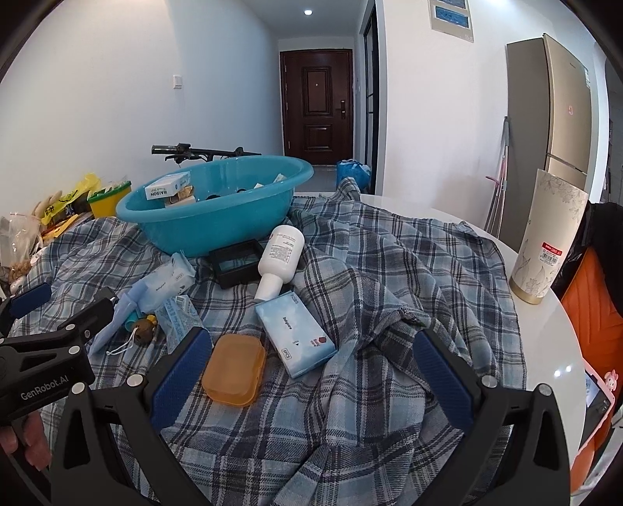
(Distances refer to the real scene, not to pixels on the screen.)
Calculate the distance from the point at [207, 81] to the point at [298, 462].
In the real scene, the point at [207, 81] and the point at [298, 462] are separated by 202 cm, point to point.
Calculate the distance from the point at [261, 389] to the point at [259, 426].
In the real scene, the point at [261, 389] and the point at [259, 426] are separated by 3 cm, point to point.
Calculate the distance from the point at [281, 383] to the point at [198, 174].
In the real scene, the point at [281, 383] and the point at [198, 174] are separated by 49 cm, point to point.
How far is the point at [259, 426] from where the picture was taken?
The camera is separated from the point at [259, 426] by 13 cm.
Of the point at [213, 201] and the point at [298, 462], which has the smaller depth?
Of the point at [213, 201] and the point at [298, 462], nearest the camera position is the point at [298, 462].
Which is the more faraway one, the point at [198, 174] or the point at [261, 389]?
Seen from the camera, of the point at [198, 174] and the point at [261, 389] the further one is the point at [198, 174].
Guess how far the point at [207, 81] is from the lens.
From the viewpoint of this photo, the point at [207, 81] is 129 cm away.
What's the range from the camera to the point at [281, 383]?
By my estimate, the point at [281, 383] is 16 cm from the camera.
